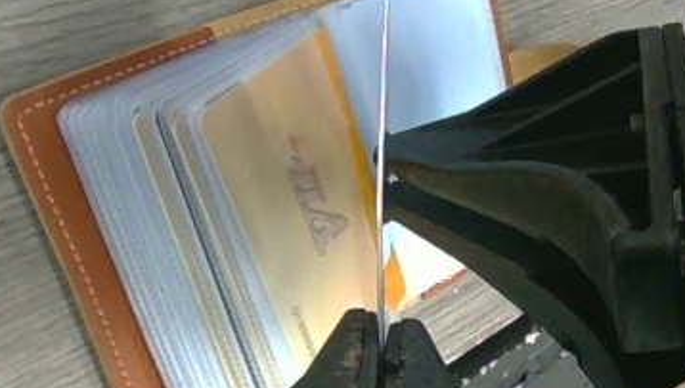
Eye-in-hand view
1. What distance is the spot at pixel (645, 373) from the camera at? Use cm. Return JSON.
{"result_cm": 15.0}
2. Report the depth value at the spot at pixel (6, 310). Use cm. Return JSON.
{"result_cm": 19.1}
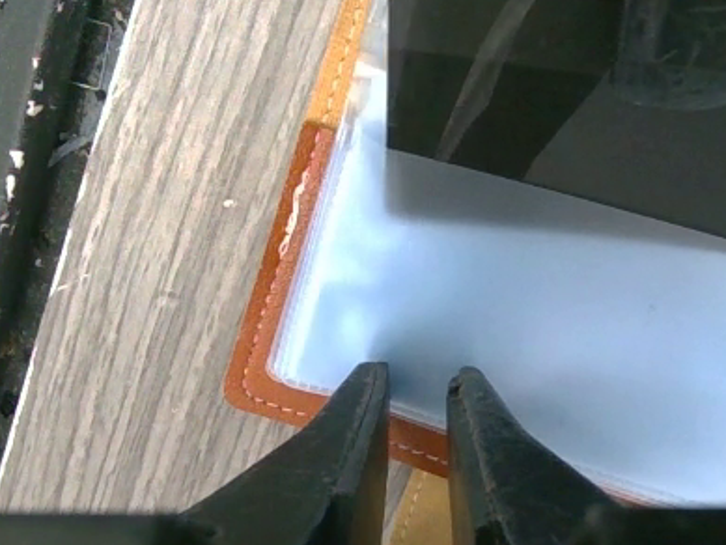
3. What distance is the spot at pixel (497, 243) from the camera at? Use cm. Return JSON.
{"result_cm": 13.7}
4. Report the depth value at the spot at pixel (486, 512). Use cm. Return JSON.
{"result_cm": 7.7}
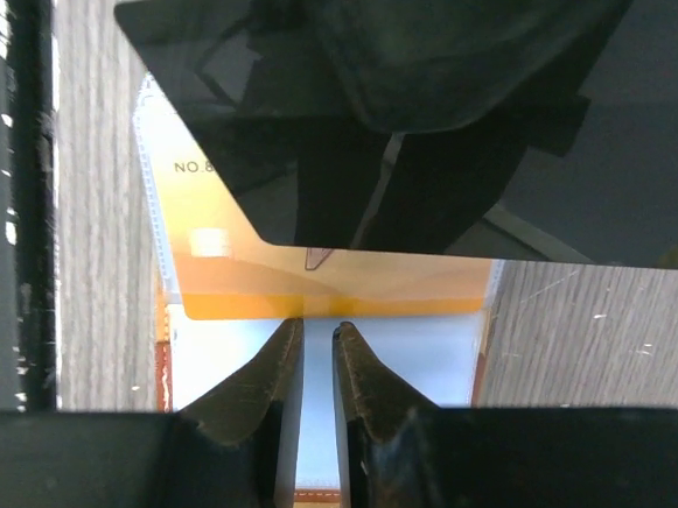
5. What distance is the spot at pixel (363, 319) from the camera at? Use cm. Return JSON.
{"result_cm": 14.4}
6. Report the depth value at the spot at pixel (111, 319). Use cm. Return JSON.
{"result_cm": 15.5}
